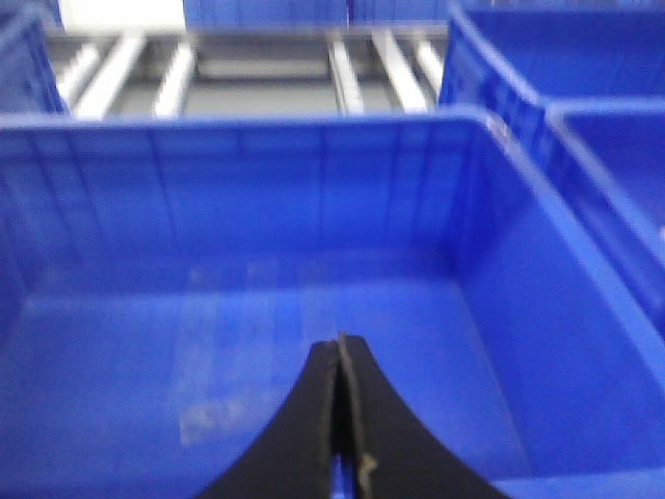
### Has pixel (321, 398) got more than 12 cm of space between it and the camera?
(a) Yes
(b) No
b

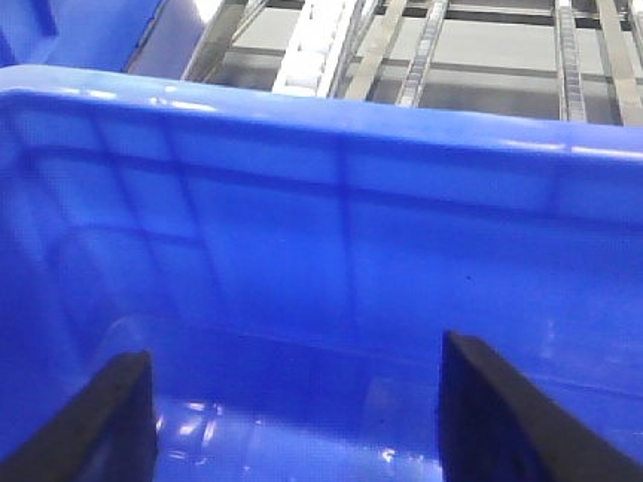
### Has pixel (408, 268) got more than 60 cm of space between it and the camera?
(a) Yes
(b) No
b

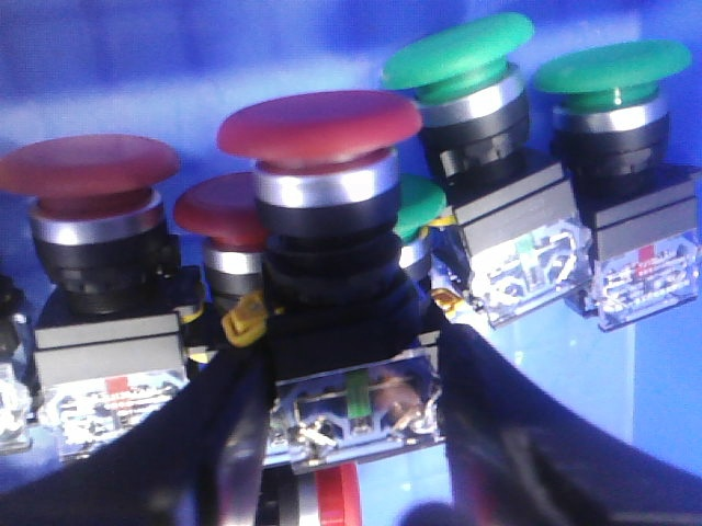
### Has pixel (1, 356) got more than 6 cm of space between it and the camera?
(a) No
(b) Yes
b

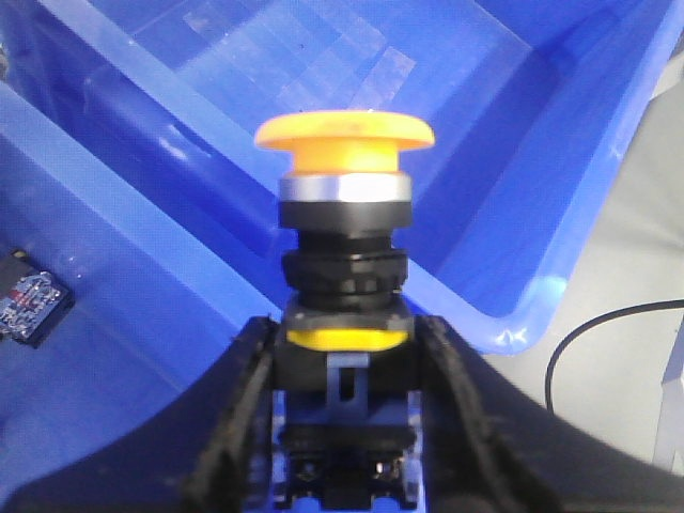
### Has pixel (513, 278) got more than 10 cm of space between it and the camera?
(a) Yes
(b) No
a

